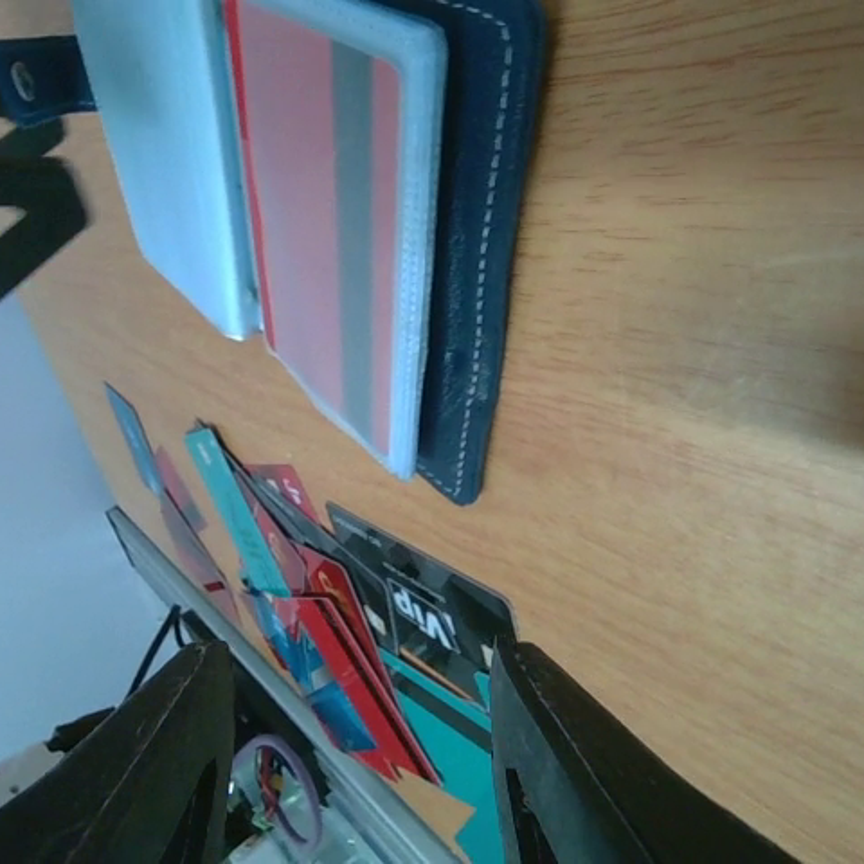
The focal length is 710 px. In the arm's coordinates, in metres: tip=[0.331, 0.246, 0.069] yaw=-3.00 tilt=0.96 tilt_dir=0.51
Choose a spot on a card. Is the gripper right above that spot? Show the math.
Card: at (128, 418)
Going straight down, the gripper lands at: (631, 486)
Error right in the image ≈ -0.309 m
Error up in the image ≈ -0.205 m, ignoring height (the point only appears above the landing spot because of the viewpoint)
Image right, in the arm's axes = (cos(yaw), sin(yaw)) = (cos(-3.00), sin(-3.00)) = (-0.990, -0.141)
Image up, in the arm's axes = (-sin(yaw), cos(yaw)) = (0.141, -0.990)
Move = error right · image right + error up · image up = -0.309 · (-0.990, -0.141) + (-0.205) · (0.141, -0.990) = (0.277, 0.247) m
Goal = tip + move = (0.331, 0.246) + (0.277, 0.247) = (0.608, 0.493) m
Length of the move = √(0.277² + 0.247²) = 0.371 m
Lined up (within 0.02 m)? 0.371 ≥ 0.02, so no
